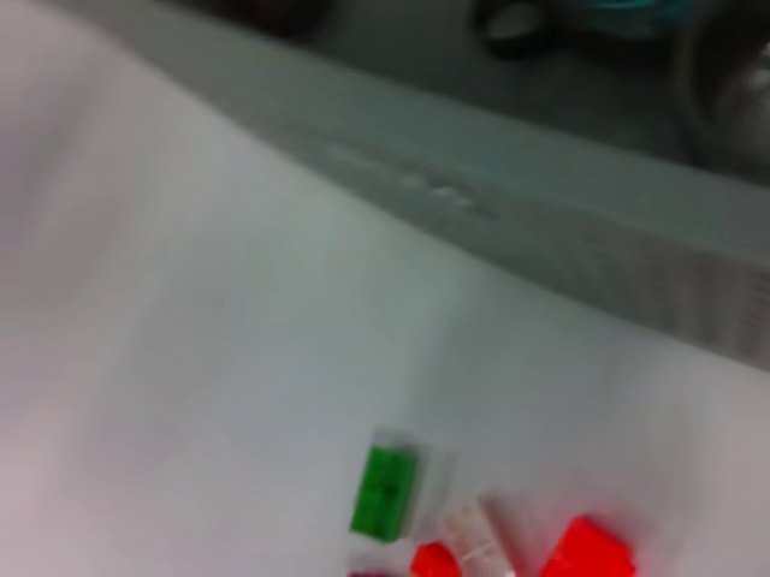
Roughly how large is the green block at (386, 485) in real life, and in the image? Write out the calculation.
True size ~ 3.2 cm
Edge pixels: (373, 538), (396, 448)
Size in the image = sqrt((396 - 373)**2 + (538 - 448)**2) = 93 px
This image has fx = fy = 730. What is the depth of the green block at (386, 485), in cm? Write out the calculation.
Distance from the camera = focal length * true size / size in the image = 730 * 3.2 / 93 = 25.1 cm
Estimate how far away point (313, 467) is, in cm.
28.1
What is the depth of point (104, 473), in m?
0.317
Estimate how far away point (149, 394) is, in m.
0.317
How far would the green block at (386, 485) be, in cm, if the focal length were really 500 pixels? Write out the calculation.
Distance from the camera = focal length * true size / size in the image = 500 * 3.2 / 93 = 17.2 cm
